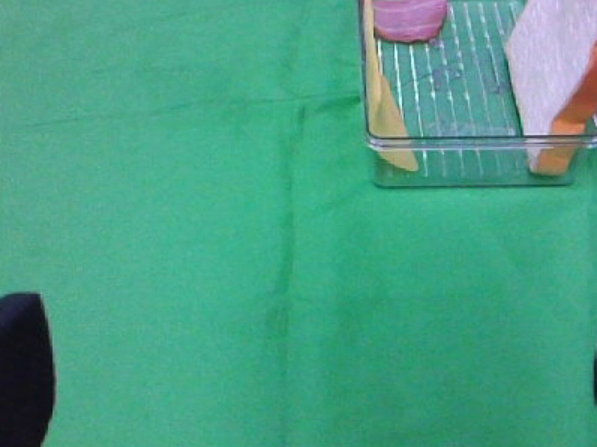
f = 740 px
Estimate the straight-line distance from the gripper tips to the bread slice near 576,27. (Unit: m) 0.322 meters
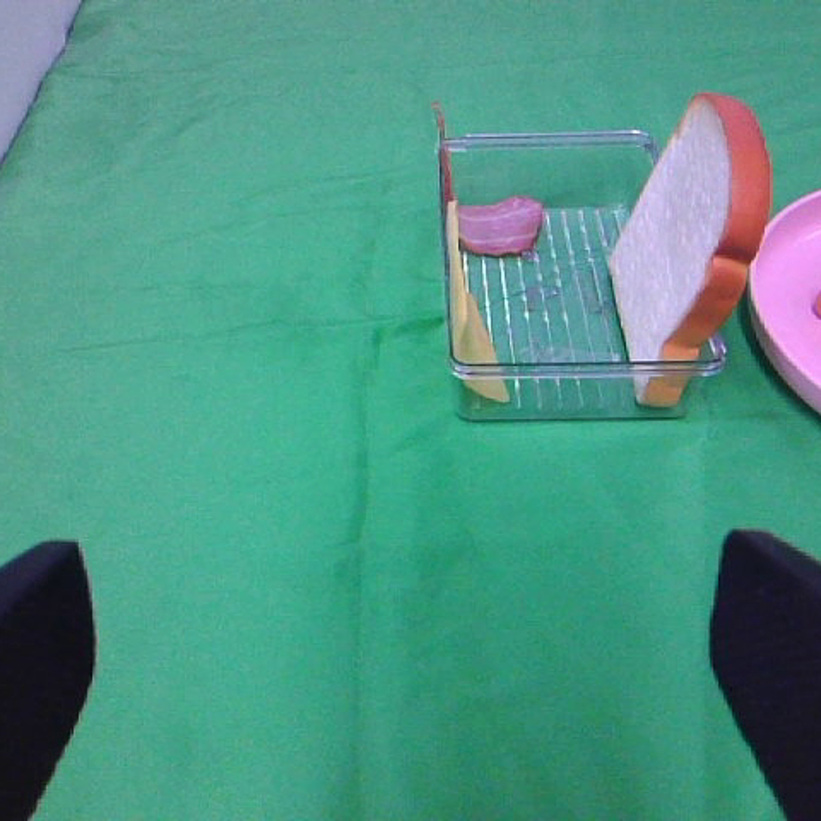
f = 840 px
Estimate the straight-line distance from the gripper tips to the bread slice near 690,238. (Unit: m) 0.323 meters
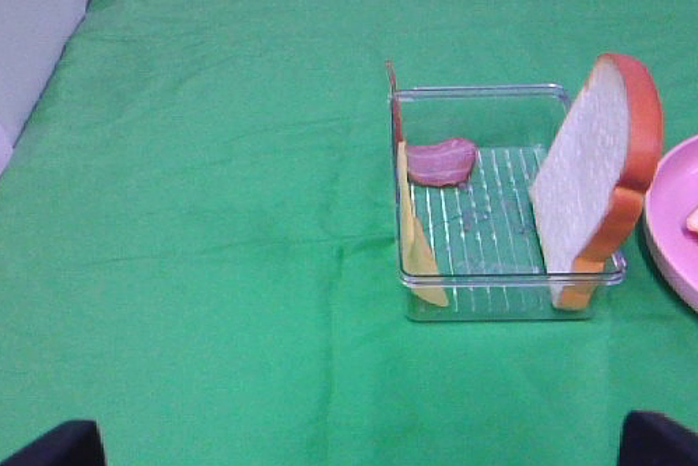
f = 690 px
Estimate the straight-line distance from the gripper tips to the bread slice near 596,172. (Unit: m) 0.322 meters
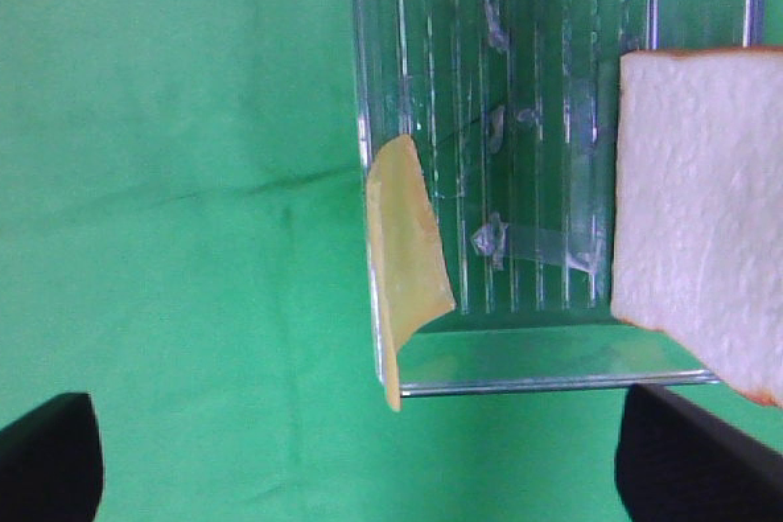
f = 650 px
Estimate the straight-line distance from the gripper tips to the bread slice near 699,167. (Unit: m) 0.160 meters
